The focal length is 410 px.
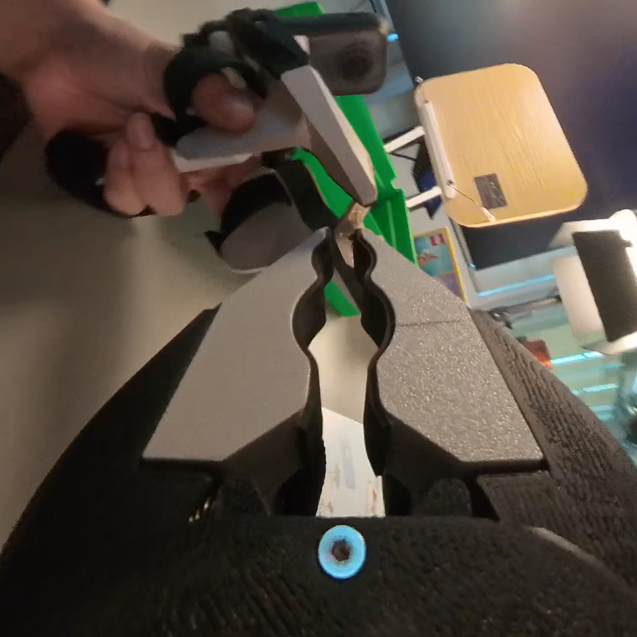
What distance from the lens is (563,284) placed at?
2.795 ft

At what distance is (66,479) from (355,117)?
504 mm

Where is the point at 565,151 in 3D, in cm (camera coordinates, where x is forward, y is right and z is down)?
(65.4, 43.6, -29.7)

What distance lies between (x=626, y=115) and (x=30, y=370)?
2204 millimetres

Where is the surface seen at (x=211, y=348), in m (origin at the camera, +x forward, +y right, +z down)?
(0.089, -0.022, 0.005)

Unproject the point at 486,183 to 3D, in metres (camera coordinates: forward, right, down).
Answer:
(0.666, 0.294, -0.241)

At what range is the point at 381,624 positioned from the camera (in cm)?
4.9

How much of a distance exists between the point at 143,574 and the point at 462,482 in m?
0.04

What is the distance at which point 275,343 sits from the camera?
3.48 inches

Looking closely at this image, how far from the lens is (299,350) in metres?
0.09

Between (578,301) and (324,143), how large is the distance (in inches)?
35.47

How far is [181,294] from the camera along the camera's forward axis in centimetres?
26.7

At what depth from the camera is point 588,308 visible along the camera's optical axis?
82.9 cm

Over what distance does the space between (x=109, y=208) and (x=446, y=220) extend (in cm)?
425.2

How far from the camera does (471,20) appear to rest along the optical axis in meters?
1.29

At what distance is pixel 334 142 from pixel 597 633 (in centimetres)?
12.6

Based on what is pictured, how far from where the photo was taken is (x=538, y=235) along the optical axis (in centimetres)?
228.9

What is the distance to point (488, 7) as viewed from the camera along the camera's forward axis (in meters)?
1.26
